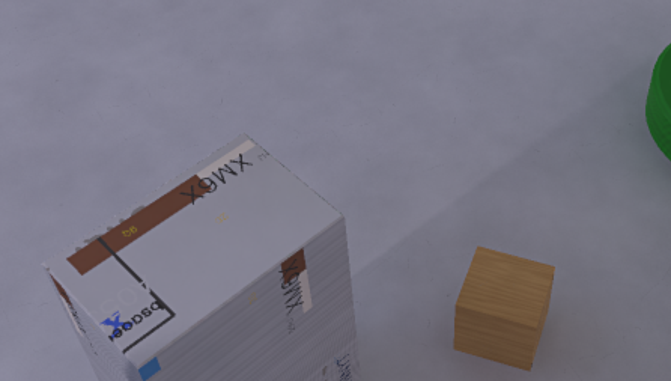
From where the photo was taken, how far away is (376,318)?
0.558 m

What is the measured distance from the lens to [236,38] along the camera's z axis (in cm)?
71.7

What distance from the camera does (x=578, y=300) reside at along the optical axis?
55.5cm

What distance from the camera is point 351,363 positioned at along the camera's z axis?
1.602 feet

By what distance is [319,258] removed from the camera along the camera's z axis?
1.349 ft

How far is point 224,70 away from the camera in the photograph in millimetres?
696

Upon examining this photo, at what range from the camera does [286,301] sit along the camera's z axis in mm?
413

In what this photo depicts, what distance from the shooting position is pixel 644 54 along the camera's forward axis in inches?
26.75
